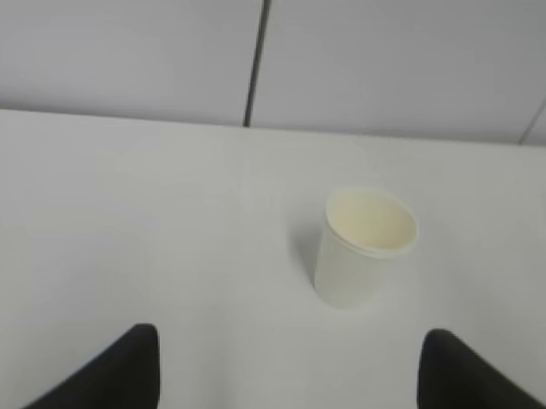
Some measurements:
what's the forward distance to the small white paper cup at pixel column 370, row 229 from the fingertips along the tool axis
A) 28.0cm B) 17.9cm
A
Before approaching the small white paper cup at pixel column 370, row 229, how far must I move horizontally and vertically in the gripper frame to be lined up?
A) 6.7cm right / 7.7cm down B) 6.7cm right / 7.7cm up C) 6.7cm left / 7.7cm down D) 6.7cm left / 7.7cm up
A
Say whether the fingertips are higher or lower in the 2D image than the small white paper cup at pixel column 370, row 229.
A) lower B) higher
A
